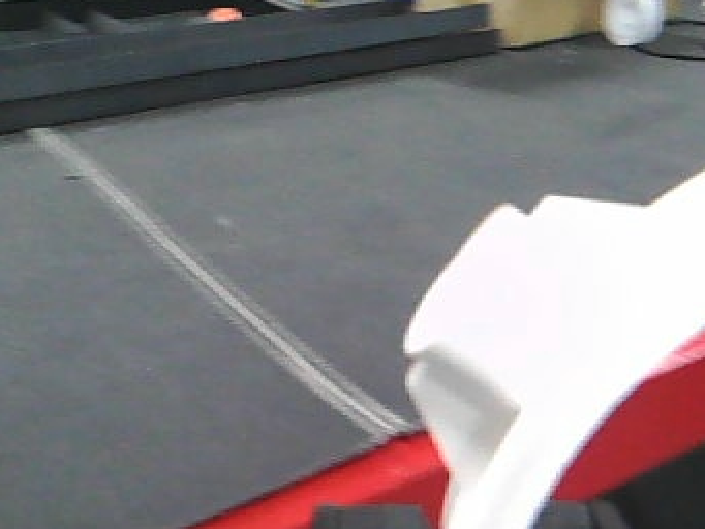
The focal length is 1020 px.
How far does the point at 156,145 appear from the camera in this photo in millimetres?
1298

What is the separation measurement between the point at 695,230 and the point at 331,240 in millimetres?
894

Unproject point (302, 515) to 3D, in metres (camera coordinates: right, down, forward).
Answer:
(-0.030, 0.152, 0.620)

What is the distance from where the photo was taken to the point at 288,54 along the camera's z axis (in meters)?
1.512

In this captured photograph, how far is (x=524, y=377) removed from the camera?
0.104m

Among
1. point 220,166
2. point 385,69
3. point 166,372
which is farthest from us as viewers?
point 385,69

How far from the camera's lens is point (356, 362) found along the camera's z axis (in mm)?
778

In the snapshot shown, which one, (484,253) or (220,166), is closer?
(484,253)

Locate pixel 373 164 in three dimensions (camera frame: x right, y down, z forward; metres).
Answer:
(0.024, -0.116, 1.192)

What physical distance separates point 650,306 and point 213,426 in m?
0.632

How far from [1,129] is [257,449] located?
0.819m

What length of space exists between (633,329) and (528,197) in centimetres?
99.2

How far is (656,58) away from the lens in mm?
1614

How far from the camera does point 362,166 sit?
1.186 meters

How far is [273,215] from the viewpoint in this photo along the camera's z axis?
3.482 ft

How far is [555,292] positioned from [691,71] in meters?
1.539

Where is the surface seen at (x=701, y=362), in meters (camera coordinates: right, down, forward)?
(0.274, 0.077, 0.781)

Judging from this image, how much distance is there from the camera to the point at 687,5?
200.3 cm

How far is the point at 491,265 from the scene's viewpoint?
115 mm

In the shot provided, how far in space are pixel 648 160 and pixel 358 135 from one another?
0.359m

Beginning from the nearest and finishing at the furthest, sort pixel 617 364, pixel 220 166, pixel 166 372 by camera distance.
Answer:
pixel 617 364
pixel 166 372
pixel 220 166

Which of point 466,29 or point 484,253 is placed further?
point 466,29

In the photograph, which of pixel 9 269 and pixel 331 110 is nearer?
pixel 9 269
